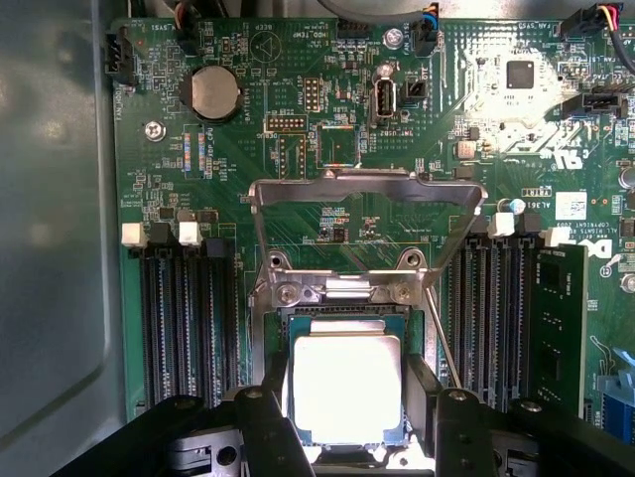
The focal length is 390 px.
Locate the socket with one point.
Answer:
(336, 292)

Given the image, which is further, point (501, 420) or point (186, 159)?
point (186, 159)

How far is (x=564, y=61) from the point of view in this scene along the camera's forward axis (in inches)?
6.20

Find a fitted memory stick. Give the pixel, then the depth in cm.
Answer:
(562, 319), 14.1 cm

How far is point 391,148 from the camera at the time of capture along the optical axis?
15.8 centimetres

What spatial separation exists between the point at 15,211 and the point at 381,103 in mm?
122

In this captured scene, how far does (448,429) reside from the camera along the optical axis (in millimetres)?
86

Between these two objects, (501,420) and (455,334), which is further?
(455,334)

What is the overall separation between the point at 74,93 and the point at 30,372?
92 millimetres

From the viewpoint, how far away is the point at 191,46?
148 mm

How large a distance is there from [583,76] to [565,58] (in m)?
0.011

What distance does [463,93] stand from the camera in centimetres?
15.7

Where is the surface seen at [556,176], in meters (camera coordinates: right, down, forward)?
(0.099, -0.028, 0.161)

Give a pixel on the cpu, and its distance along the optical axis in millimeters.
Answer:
[345,387], 144 millimeters

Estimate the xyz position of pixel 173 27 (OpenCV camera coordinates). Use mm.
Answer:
(-57, -86, 154)

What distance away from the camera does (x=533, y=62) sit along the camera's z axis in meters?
0.157

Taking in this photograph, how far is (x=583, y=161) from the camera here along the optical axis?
0.526 ft

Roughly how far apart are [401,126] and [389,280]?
62 mm

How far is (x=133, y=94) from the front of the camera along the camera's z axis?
155 mm
